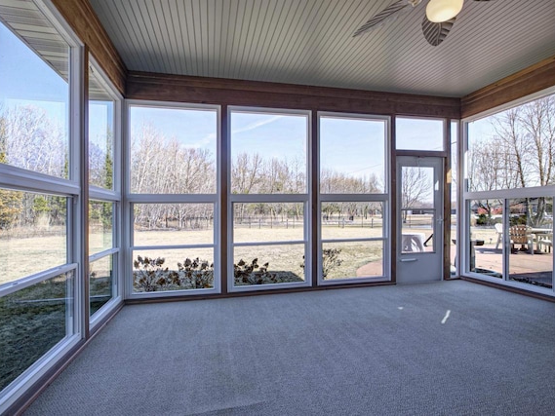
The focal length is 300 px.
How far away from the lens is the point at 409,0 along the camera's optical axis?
7.44 ft

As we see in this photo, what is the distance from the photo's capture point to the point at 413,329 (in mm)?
3212

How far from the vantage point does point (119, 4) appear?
2.82m

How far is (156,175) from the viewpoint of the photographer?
4293 millimetres

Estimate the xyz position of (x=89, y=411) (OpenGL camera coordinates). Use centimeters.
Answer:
(-122, -132, -193)

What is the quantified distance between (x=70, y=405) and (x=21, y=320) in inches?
26.5

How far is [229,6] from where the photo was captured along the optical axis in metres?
2.89

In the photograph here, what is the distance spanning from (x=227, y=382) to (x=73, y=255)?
69.7 inches

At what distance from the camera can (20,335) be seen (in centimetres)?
205

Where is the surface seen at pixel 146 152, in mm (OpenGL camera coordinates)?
(-1873, 795, -4275)

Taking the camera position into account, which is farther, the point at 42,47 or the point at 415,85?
the point at 415,85

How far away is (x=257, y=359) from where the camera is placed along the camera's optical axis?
8.48ft

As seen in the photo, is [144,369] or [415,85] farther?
[415,85]

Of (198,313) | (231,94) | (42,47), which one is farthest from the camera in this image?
(231,94)

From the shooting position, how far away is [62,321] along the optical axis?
258cm

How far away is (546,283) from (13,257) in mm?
6044

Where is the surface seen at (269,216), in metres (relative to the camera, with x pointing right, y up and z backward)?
(-0.13, -0.14, -4.73)

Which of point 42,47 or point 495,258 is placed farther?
point 495,258

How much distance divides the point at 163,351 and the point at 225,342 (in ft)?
1.88

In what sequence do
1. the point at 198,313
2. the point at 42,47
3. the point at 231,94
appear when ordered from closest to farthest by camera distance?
1. the point at 42,47
2. the point at 198,313
3. the point at 231,94

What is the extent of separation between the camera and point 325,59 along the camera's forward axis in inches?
157

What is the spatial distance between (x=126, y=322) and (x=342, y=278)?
3.27 metres

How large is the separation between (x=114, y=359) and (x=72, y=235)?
3.83 feet
